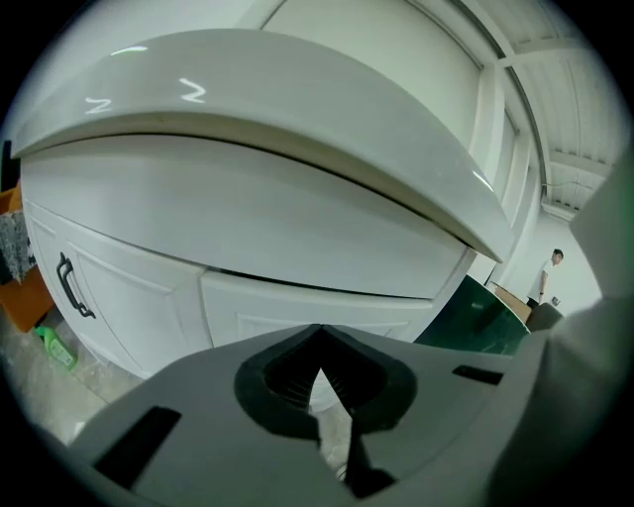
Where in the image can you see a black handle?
(68, 288)

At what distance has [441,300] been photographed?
0.611ft

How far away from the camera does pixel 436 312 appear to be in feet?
0.65

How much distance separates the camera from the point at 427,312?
0.19m

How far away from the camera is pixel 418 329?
0.21 m
